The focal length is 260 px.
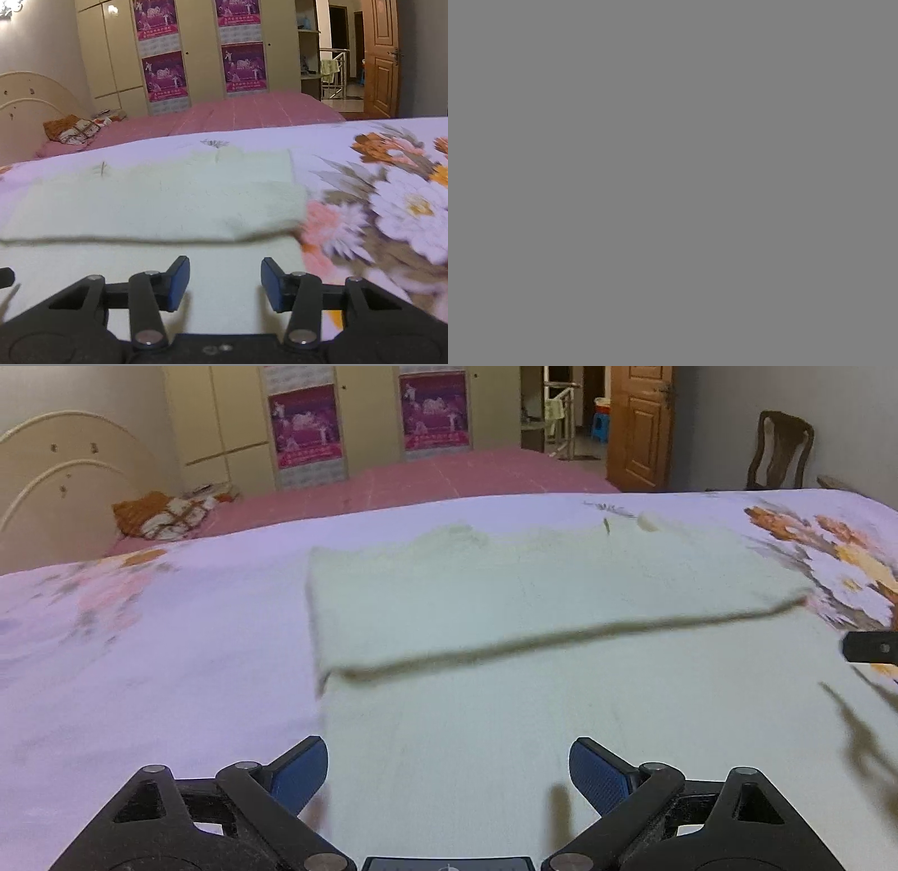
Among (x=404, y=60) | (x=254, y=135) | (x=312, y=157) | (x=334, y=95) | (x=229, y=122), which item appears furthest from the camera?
(x=334, y=95)

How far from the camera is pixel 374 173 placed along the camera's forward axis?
277mm

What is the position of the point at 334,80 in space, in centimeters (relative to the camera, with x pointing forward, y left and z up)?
(404.0, -190.1, 181.8)

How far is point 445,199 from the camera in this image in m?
0.212

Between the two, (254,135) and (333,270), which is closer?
(333,270)

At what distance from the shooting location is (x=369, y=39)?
2.512 meters

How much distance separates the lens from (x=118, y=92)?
2.313 metres

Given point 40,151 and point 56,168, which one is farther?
point 40,151

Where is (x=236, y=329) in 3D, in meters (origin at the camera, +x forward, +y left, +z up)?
(0.148, -0.008, -0.094)

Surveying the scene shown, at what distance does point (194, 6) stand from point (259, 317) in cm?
248.2

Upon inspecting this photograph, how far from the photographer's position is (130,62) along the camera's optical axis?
218.0 cm

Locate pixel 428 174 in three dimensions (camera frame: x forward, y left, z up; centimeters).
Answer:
(25.7, -26.1, 1.6)

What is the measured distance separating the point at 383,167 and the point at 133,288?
0.315m

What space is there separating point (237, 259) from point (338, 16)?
6631 millimetres

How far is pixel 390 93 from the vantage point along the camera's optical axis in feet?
7.564

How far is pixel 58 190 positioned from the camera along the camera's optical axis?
0.339 m

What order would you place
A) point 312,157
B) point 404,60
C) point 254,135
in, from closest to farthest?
point 312,157, point 254,135, point 404,60

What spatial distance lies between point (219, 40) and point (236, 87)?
486mm

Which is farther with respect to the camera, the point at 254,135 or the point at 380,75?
the point at 380,75

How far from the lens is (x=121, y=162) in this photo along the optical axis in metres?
0.391

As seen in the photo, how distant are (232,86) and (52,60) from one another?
5.461 feet

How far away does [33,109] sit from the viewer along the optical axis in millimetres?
1400

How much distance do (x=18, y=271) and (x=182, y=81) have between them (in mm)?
2360
